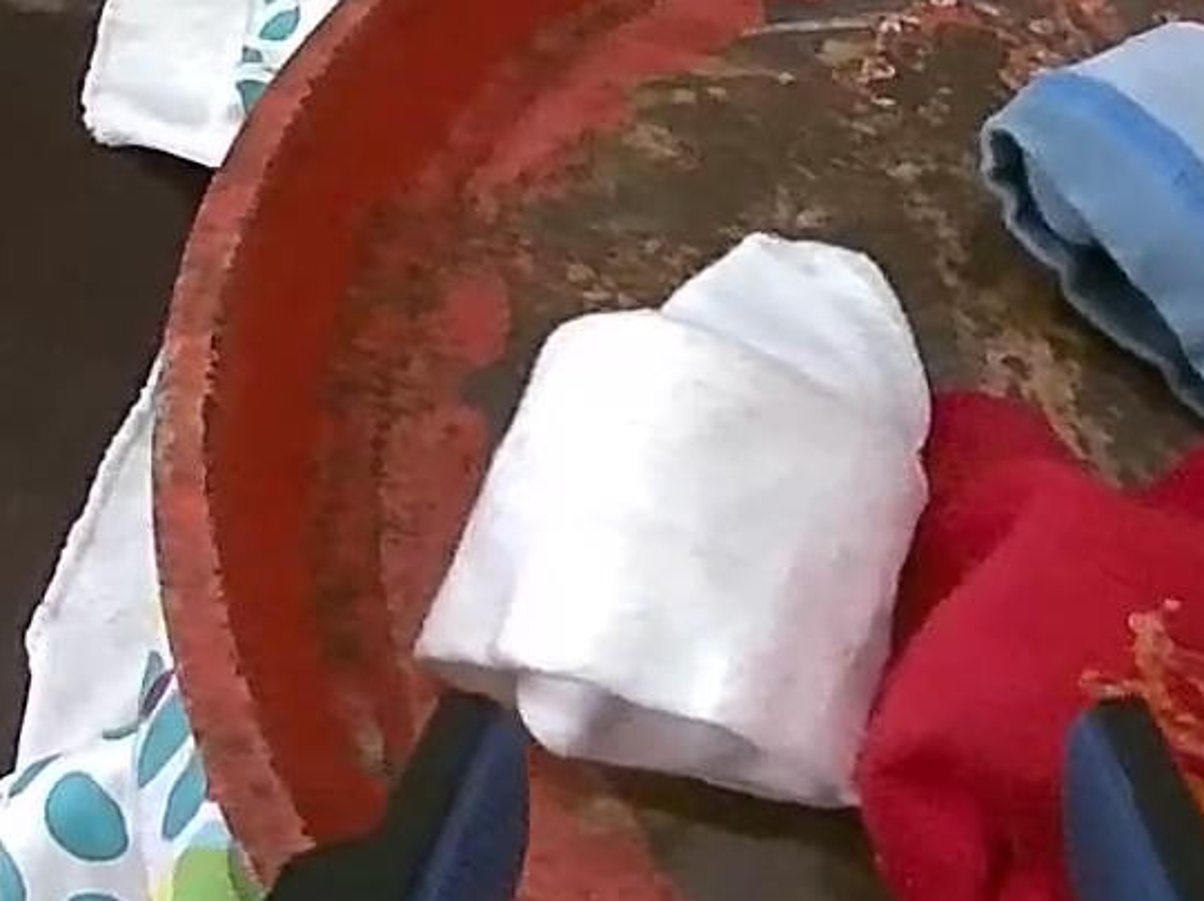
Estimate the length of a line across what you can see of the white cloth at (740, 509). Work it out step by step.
Physical span: about 5.6 cm
Endpoints: (497, 453), (905, 548)
Span in pixels = sqrt((905 - 497)^2 + (548 - 453)^2) = 419 px
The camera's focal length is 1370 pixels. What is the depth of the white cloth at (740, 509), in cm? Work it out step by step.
Distance from the camera = focal length * physical span / span in pixels = 1370 * 5.6 / 419 = 18.3 cm
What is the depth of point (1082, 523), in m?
0.171
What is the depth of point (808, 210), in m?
0.255
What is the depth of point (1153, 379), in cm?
23.5
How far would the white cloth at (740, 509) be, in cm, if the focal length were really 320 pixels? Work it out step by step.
Distance from the camera = focal length * physical span / span in pixels = 320 * 5.6 / 419 = 4.3 cm
